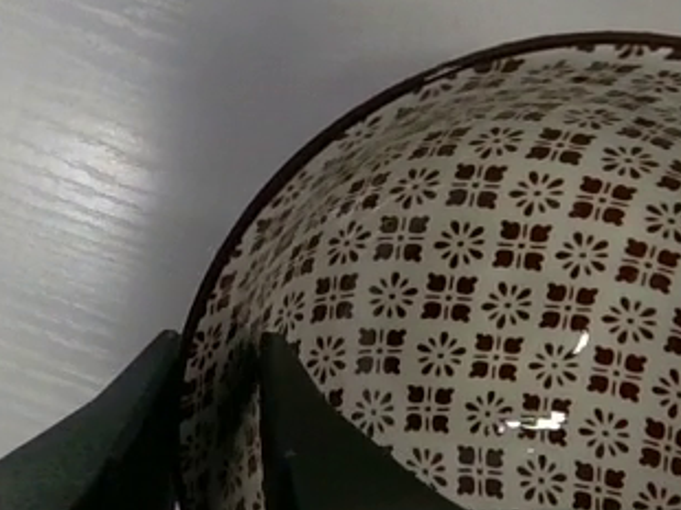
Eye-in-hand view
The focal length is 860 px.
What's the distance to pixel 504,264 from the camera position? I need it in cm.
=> about 16.6 cm
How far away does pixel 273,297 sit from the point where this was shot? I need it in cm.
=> about 14.4 cm
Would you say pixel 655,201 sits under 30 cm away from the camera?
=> yes
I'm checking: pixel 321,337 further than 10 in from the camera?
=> no
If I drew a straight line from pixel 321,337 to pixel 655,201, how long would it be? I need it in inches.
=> about 2.5 in
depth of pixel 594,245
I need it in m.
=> about 0.162 m
